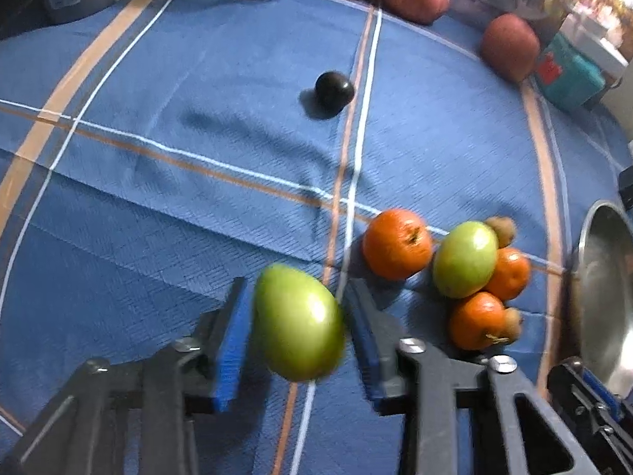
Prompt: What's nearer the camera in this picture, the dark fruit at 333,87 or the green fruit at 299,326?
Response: The green fruit is nearer.

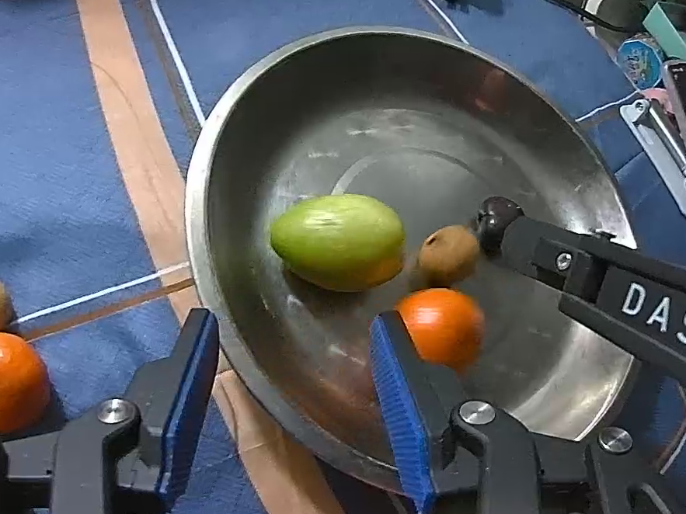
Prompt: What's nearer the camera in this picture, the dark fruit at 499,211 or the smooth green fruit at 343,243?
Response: The smooth green fruit is nearer.

